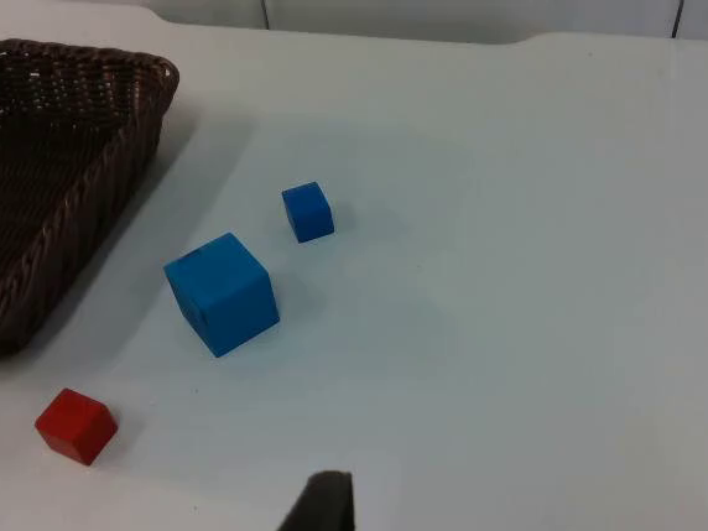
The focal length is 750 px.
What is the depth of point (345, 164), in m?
0.618
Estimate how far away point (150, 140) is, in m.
0.582
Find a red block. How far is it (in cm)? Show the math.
Pixel: (74, 425)
Endpoints: (49, 404), (104, 447)
Apparent size = sqrt((104 - 49)^2 + (447 - 404)^2) = 70 px
Actual size: about 4.0 cm
Depth = focal length * actual size / apparent size = 750 * 4.0 / 70 = 42.9 cm
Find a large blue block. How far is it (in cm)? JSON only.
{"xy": [220, 293], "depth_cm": 46.1}
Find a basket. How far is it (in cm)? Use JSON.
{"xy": [116, 161], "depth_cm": 53.2}
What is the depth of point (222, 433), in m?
0.456
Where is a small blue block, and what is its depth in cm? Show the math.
Pixel: (307, 213)
Endpoints: (301, 186), (317, 238)
Apparent size = sqrt((317 - 301)^2 + (238 - 186)^2) = 54 px
Actual size: about 4.0 cm
Depth = focal length * actual size / apparent size = 750 * 4.0 / 54 = 55.6 cm
